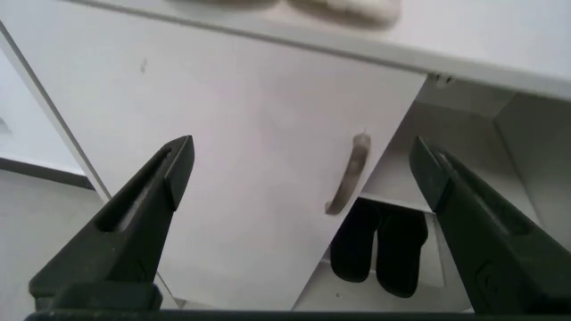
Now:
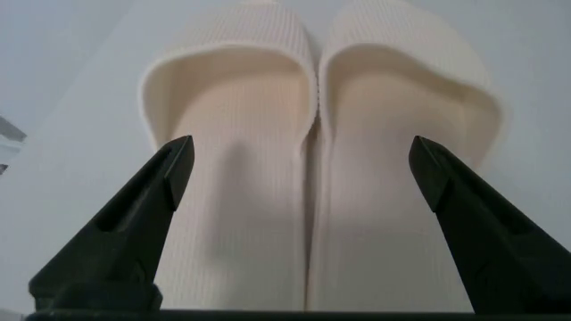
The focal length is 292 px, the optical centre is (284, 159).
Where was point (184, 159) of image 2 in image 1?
on the gripper
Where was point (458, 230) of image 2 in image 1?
on the gripper
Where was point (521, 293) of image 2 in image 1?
on the gripper
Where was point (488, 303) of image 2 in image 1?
on the gripper
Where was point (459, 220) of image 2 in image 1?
on the gripper
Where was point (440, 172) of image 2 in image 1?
on the gripper
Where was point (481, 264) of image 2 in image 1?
on the gripper
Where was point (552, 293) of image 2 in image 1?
on the gripper
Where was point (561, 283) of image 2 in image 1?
on the gripper
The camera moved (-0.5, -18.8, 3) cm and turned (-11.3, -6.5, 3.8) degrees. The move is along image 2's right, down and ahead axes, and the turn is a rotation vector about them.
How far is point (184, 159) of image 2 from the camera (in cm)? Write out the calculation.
Same point in image 1: it moves with the camera, so can't triangulate
Depth: about 11.2 cm
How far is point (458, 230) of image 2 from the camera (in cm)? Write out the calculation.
Same point in image 1: it moves with the camera, so can't triangulate
Depth: about 9.1 cm
